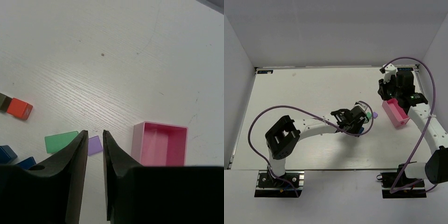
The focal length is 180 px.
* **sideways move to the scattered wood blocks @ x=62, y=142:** left: 6.6 centimeters
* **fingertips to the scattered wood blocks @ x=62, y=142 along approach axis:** 8.4 centimeters
